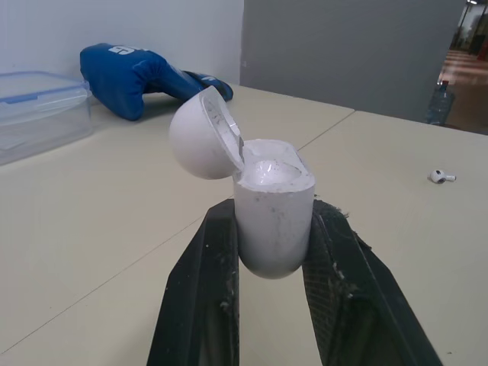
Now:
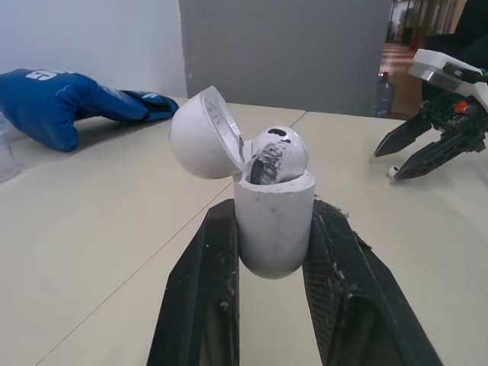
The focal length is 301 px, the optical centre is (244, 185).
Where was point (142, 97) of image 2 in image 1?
[202, 79]
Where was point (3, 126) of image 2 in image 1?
[87, 91]
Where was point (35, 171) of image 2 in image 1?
[106, 134]
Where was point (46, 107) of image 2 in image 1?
[122, 79]
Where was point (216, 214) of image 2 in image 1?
on the gripper
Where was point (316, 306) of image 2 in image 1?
on the gripper
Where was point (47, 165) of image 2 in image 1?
[116, 130]
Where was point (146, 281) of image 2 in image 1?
hidden
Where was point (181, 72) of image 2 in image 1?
[237, 59]
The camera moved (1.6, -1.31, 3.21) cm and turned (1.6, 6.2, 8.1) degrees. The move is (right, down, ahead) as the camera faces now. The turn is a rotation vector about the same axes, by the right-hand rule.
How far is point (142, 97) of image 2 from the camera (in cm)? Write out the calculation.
In image 1: (202, 79)
Lens distortion: small
Without the rotation = (202, 79) rotated by (-1.6, -6.2, -8.1) degrees = (155, 95)
Shift in x = 155 - 142 = 13 px
Pixels from centre = 155 - 244 = -89 px
Depth = (focal length · move right - pixels from centre · move ahead) / shift = (301 · 1.6 - (-89) · 3.21) / 13 = (481.6 - (-285.69)) / 13 = 767.29 / 13 = 59.0 cm
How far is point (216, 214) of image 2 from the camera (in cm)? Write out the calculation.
In image 1: it moves with the camera, so can't triangulate
Depth ≈ 7.9 cm
